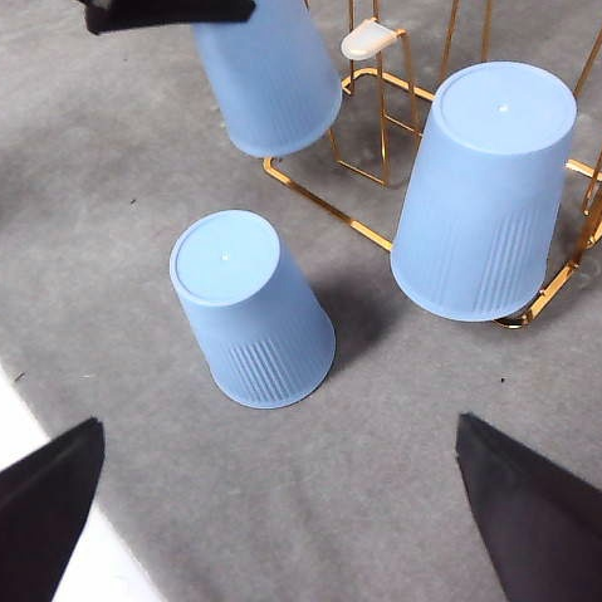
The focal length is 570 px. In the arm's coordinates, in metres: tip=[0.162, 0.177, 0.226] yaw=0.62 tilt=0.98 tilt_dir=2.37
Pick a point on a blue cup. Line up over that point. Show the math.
Blue cup: pixel (263, 331)
Where the gripper would land: (377, 575)
Offset right in the picture: about -0.040 m
Offset up in the picture: about 0.099 m
Picture right, in the arm's axes = (cos(yaw), sin(yaw)) = (cos(0.62), sin(0.62)) = (0.814, 0.581)
Picture up, in the arm's axes = (-sin(yaw), cos(yaw)) = (-0.581, 0.814)
Move = offset right * picture right + offset up * picture up = -0.040 * (0.814, 0.581) + 0.099 * (-0.581, 0.814) = (-0.090, 0.057) m
Target = tip + move = (0.162, 0.177) + (-0.090, 0.057) = (0.072, 0.234) m
Length of the move = sqrt((-0.090)^2 + 0.057^2) = 0.107 m
Lined up before the move (within 0.02 m)? 0.107 >= 0.02, so no
